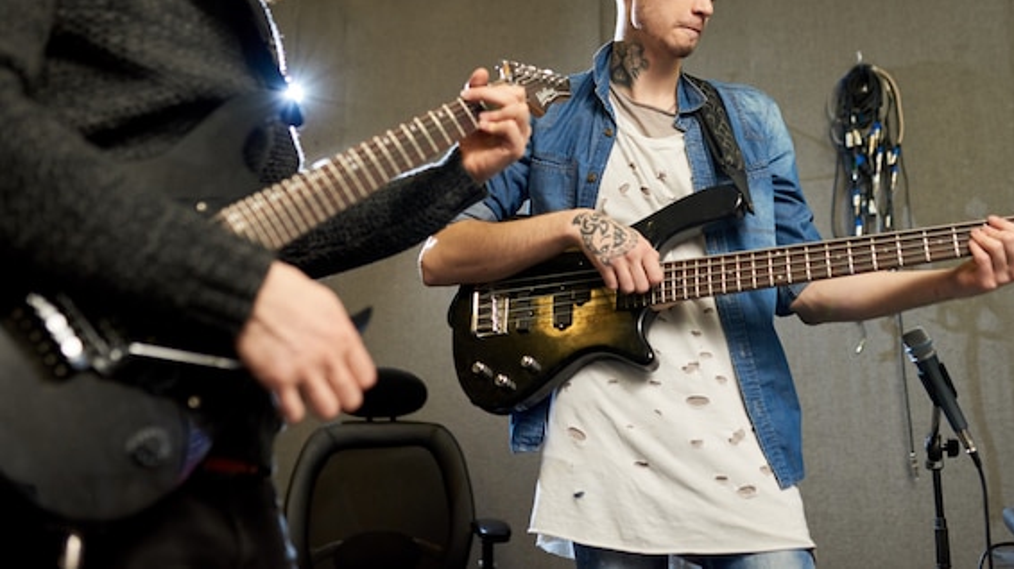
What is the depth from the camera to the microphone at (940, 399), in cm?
216.6
